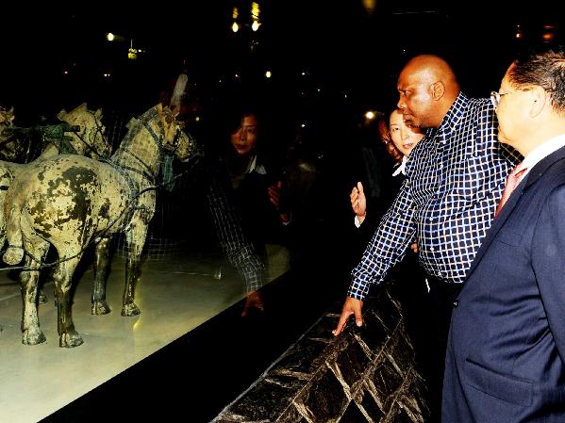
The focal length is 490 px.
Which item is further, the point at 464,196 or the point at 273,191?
the point at 273,191

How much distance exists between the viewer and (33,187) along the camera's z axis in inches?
123

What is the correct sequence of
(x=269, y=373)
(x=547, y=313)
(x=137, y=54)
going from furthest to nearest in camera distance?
1. (x=137, y=54)
2. (x=269, y=373)
3. (x=547, y=313)

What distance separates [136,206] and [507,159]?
9.00 ft

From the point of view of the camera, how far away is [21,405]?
2790mm

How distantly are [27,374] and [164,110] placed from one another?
2112mm

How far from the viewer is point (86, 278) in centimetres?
521

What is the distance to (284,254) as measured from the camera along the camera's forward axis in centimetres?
597

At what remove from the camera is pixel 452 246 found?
2.50 m

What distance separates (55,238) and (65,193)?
1.11ft

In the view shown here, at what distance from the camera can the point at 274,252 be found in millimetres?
5613

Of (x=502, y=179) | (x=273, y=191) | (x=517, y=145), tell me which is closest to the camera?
(x=517, y=145)

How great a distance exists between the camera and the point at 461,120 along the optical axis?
2665 millimetres

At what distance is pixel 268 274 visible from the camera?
5.22 m

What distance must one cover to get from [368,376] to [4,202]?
273 centimetres

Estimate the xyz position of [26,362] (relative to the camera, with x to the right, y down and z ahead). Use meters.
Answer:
(-1.73, 1.02, 3.31)

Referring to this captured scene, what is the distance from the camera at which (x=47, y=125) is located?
11.1 ft

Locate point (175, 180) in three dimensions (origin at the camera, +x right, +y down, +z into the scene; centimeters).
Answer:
(-92, -27, 425)

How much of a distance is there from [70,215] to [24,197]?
292mm

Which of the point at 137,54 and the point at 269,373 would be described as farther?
the point at 137,54

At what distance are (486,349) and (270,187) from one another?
313 cm

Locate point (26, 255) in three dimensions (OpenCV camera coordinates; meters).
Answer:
(-1.83, 0.32, 3.52)

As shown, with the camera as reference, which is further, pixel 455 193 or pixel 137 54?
pixel 137 54
